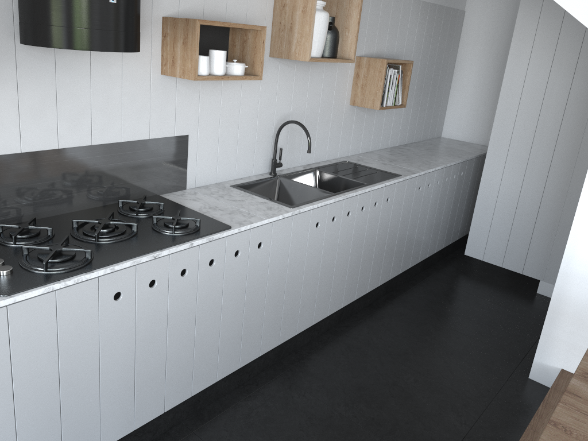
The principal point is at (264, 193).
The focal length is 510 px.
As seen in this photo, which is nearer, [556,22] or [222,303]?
[222,303]

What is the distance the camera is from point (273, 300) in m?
2.60

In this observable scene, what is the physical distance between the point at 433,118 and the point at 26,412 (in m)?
4.22

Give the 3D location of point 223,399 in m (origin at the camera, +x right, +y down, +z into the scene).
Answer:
(-0.20, 1.01, 2.48)

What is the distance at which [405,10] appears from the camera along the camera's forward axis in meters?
3.93

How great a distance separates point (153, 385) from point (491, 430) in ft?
5.32

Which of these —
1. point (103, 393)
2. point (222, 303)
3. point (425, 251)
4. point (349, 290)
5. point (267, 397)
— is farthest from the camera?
point (425, 251)

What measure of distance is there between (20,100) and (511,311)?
336cm

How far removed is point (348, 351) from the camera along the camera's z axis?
2954 millimetres

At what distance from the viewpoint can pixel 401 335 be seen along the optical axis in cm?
317

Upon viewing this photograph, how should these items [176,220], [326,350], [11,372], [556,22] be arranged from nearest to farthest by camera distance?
[11,372]
[176,220]
[326,350]
[556,22]

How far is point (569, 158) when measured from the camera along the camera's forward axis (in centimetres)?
360

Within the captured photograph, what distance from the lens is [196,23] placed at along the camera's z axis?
2.19 m

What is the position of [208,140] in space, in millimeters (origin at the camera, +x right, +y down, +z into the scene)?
(-305, -284, 2752)

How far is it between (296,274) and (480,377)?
120 centimetres

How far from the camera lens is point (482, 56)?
4.71 m

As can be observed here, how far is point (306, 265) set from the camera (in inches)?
108

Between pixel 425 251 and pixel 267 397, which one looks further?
pixel 425 251

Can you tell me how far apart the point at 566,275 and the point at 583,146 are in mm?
1340

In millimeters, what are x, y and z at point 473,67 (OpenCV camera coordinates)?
(1961, -1185, 4776)

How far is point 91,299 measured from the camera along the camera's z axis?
1759 millimetres

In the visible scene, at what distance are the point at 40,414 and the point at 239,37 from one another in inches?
74.7

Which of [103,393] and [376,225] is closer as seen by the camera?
[103,393]
